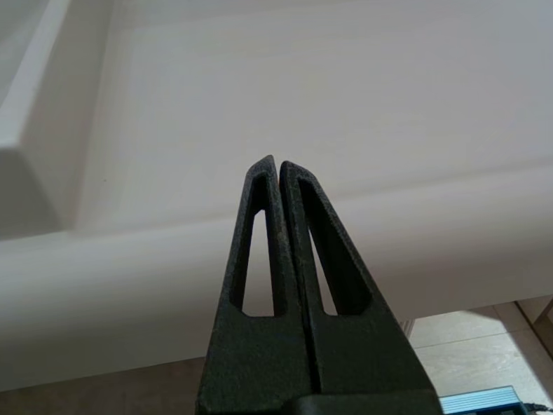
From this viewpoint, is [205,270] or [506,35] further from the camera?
[506,35]

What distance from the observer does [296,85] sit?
0.972 feet

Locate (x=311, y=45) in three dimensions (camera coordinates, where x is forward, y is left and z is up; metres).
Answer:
(0.330, -0.025, 0.119)

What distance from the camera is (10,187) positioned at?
0.189m

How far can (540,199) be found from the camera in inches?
8.66

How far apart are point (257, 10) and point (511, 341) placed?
0.959 m

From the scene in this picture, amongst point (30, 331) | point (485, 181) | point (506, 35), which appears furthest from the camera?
point (506, 35)

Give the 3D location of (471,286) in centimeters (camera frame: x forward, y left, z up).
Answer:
(23.0, -9.6, -3.9)

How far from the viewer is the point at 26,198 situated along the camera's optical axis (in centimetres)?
19.4

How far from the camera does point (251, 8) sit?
37.8 centimetres

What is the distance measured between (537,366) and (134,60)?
1.033 m

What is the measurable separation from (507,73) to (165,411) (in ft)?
2.793

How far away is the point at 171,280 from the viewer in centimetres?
19.5

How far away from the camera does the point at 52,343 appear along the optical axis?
7.73 inches

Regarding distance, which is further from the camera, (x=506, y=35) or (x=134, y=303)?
(x=506, y=35)

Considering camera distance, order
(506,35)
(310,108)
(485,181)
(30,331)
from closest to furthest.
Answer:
1. (30,331)
2. (485,181)
3. (310,108)
4. (506,35)

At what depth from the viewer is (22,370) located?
20.4 cm

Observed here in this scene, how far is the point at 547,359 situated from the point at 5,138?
1.124 m

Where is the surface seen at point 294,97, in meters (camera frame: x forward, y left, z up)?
(0.288, -0.011, 0.071)

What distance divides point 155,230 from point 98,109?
0.125m

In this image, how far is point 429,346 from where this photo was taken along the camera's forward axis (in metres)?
1.035

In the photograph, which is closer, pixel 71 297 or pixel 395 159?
pixel 71 297

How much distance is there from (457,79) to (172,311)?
22.7 cm
